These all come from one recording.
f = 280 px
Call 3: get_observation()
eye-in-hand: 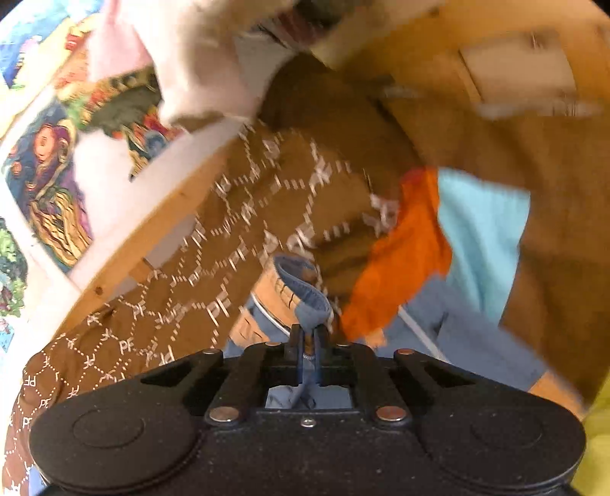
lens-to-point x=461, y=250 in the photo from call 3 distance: 13.9 cm
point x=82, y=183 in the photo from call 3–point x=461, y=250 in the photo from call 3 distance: 70.5 cm
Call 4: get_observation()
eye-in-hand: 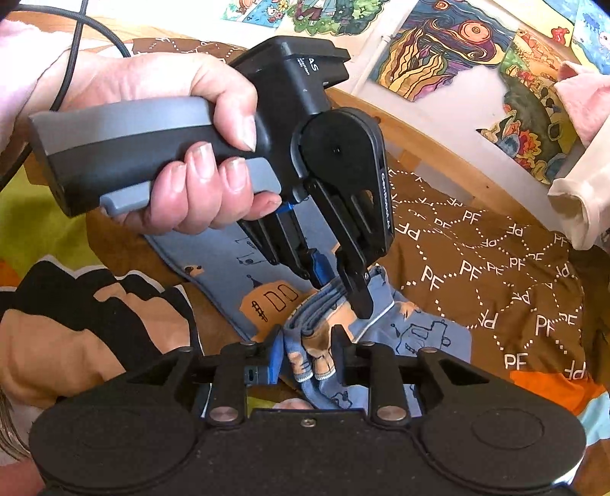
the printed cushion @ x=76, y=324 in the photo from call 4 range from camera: 10.6 cm
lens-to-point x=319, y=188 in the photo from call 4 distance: 16.4 cm
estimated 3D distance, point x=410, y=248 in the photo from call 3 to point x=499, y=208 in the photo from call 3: 7.2 cm
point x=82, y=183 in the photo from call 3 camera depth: 47.7 cm
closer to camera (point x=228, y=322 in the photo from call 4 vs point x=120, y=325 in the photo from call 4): Point x=120, y=325 in the photo from call 4
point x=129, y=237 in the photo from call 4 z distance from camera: 20.8 cm
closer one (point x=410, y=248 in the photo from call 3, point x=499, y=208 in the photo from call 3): Point x=499, y=208 in the photo from call 3
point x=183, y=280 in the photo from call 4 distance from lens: 20.0 cm
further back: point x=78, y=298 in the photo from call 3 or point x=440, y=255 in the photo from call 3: Point x=78, y=298 in the photo from call 3
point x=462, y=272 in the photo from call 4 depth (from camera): 33.9 cm
